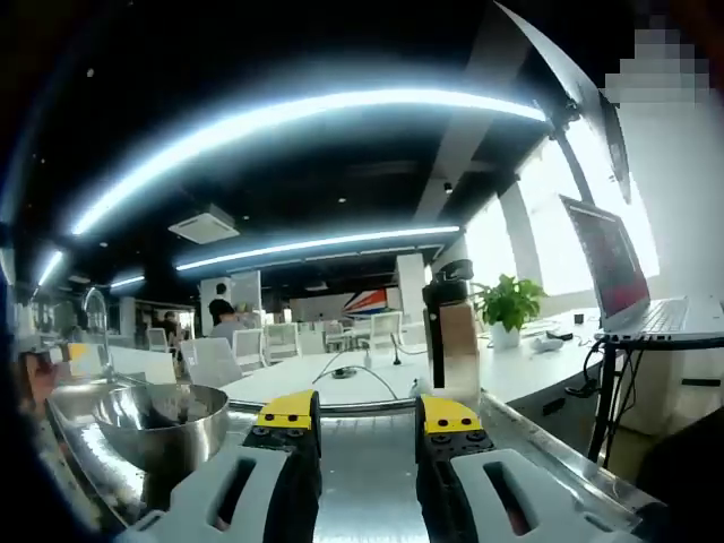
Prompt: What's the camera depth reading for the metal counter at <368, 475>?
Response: 19 centimeters

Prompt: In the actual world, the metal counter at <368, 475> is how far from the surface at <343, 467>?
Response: 3 centimeters

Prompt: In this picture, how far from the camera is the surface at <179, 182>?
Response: 216 centimeters

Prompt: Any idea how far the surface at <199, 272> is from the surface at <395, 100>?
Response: 512 centimeters

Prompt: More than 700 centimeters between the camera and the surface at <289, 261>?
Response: no

